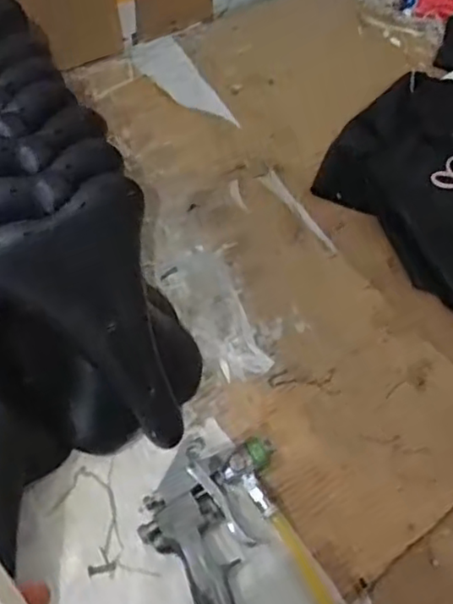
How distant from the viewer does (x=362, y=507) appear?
602 mm

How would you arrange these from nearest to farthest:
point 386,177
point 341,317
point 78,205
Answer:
point 78,205 → point 341,317 → point 386,177

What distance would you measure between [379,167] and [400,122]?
7.0 centimetres

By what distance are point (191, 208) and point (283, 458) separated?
30.3 centimetres

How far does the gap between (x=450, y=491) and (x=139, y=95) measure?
606mm

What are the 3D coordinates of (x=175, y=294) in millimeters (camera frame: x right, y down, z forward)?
(-56, -8, 707)

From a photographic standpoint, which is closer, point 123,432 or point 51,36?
point 123,432

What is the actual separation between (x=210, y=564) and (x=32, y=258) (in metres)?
0.294

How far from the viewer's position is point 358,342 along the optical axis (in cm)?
67.9

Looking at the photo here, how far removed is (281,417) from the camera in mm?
648

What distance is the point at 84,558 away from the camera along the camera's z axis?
0.578m

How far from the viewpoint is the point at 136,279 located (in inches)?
22.24

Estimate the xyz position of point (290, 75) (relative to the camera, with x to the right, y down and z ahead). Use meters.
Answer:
(0.101, -0.358, 1.002)

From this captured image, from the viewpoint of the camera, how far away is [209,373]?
2.180ft

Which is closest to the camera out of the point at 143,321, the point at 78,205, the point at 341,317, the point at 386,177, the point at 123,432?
the point at 78,205

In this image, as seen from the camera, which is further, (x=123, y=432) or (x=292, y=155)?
(x=292, y=155)

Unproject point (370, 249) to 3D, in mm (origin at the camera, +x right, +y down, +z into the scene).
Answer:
(164, -59, 736)

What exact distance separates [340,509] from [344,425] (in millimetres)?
80

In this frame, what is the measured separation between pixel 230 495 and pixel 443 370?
0.247 meters

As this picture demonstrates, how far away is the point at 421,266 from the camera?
74.2cm

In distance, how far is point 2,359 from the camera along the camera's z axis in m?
0.608

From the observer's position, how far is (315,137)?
1.002 m

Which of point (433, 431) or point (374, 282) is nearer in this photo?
point (433, 431)
